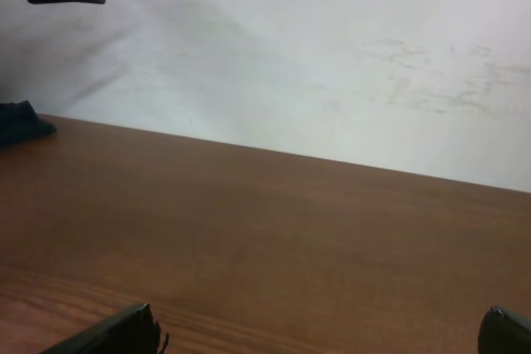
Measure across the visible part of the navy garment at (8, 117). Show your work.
Physical size ≈ 6.5 cm
Opposite edges: (5, 104), (15, 143)
Size in pixels = √((15 - 5)² + (143 - 104)²) = 40 px
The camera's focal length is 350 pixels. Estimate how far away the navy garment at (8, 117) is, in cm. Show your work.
Distance from the camera = focal length · physical size / size in pixels = 350 · 6.5 / 40 = 56.9 cm
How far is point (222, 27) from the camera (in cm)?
56.1
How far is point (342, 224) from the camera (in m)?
0.454
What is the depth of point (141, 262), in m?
0.356
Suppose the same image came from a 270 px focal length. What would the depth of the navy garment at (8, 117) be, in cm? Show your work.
Distance from the camera = focal length · physical size / size in pixels = 270 · 6.5 / 40 = 43.9 cm
